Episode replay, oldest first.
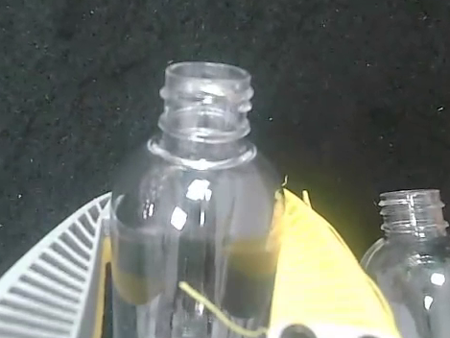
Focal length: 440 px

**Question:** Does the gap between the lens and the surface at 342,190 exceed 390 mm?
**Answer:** Nope.

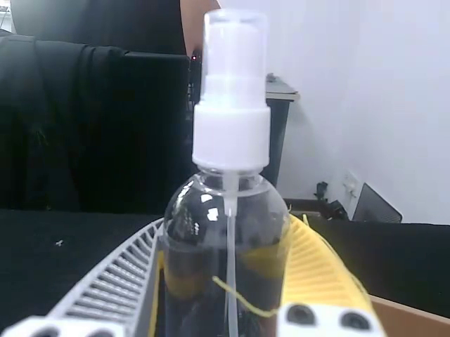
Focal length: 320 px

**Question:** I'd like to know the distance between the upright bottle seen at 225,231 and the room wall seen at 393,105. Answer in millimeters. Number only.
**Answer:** 1404

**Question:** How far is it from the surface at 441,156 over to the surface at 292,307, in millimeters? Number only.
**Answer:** 1181

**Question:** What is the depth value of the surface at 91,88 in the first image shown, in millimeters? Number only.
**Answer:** 152

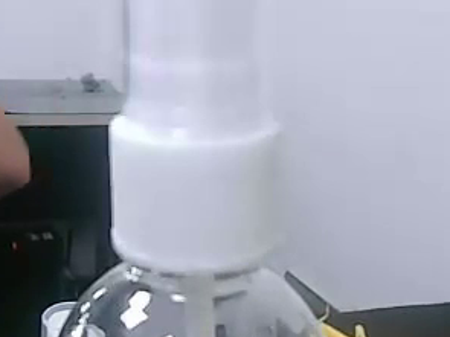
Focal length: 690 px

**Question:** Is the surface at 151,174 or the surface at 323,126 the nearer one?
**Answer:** surface at 151,174

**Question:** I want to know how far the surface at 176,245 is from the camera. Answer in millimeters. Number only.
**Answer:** 94

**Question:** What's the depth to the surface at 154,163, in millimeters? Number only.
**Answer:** 92

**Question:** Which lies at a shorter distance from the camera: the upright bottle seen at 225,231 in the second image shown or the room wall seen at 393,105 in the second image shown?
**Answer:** upright bottle

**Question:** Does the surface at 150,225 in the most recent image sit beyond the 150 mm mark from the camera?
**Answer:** Nope.

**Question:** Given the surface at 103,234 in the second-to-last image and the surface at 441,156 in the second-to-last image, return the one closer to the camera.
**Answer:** surface at 103,234 in the second-to-last image

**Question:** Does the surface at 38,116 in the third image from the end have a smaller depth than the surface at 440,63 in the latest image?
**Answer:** Yep.

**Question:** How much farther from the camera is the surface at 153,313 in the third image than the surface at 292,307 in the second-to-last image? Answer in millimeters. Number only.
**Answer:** 22

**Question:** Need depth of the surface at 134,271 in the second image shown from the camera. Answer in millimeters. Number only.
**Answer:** 93

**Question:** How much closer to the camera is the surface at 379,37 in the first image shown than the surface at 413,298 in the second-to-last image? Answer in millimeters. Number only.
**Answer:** 125

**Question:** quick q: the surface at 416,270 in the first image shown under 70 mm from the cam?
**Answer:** Nope.

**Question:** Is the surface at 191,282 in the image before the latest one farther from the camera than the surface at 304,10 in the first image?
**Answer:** Nope.

